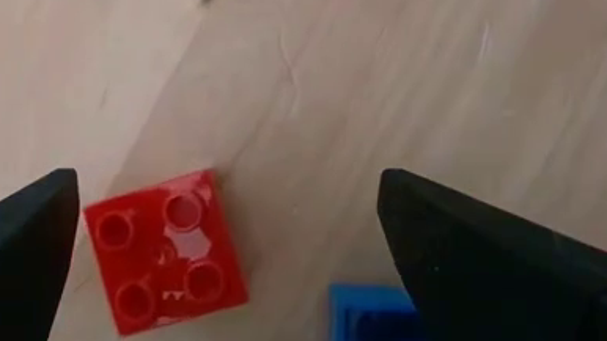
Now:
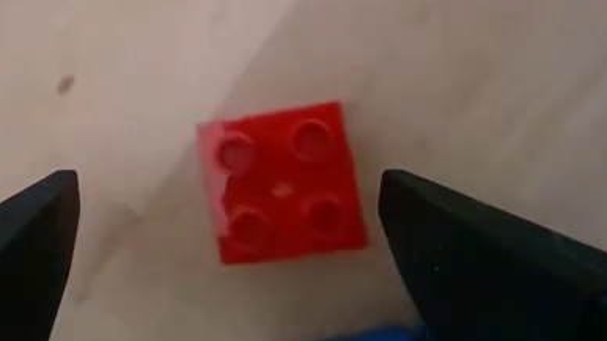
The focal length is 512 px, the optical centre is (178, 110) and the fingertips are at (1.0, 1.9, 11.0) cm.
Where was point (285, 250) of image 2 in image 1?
[171, 316]
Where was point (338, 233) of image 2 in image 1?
[217, 294]
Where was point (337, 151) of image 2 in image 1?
[212, 217]
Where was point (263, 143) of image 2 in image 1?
[146, 217]
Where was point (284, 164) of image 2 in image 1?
[165, 235]
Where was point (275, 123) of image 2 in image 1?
[152, 198]
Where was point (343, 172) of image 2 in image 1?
[219, 236]
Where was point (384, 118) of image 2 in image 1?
[259, 177]
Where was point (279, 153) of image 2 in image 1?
[160, 224]
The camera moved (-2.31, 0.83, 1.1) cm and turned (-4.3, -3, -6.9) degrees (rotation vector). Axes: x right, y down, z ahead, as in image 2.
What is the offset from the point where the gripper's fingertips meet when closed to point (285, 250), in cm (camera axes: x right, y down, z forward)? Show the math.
Same point in image 1: (171, 316)
Lens distortion: small
Without the rotation = (171, 316) rotated by (4.3, 3, 6.9) degrees = (176, 272)
Parallax in x = 176 - 285 = -109 px
Pixels from centre = 176 - 178 = -2 px
Depth = (focal length · move right - pixels from centre · move ahead) / parallax = (512 · (-2.31) - (-2) · 1.1) / (-109) = (-1182.72 - (-2.2)) / (-109) = -1180.52 / (-109) = 10.8 cm
Right of the camera = (x - centre x) · depth / focal length = (285 - 178) · 10.8 / 512 = 2.3 cm
Down from the camera = (y - centre y) · depth / focal length = (250 - 110) · 10.8 / 512 = 3.0 cm
From the fingertips = (right, down, depth) - fingertips = (2.3, 3.0, 10.8) - (1.0, 1.9, 11.0) = (1.3, 1.1, -0.2) cm
If I closed now, would that point be between the fingertips? yes
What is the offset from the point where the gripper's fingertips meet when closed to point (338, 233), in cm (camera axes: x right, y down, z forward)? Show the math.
Same point in image 1: (217, 294)
Lens distortion: small
Without the rotation = (217, 294) rotated by (4.3, 3, 6.9) degrees = (223, 257)
Parallax in x = 223 - 338 = -115 px
Pixels from centre = 223 - 178 = 45 px
Depth = (focal length · move right - pixels from centre · move ahead) / parallax = (512 · (-2.31) - 45 · 1.1) / (-115) = (-1182.72 - 49.5) / (-115) = -1232.22 / (-115) = 10.7 cm
Right of the camera = (x - centre x) · depth / focal length = (338 - 178) · 10.7 / 512 = 3.3 cm
Down from the camera = (y - centre y) · depth / focal length = (233 - 110) · 10.7 / 512 = 2.6 cm
From the fingertips = (right, down, depth) - fingertips = (3.3, 2.6, 10.7) - (1.0, 1.9, 11.0) = (2.3, 0.7, -0.3) cm
If I closed now, would that point be between the fingertips? maybe
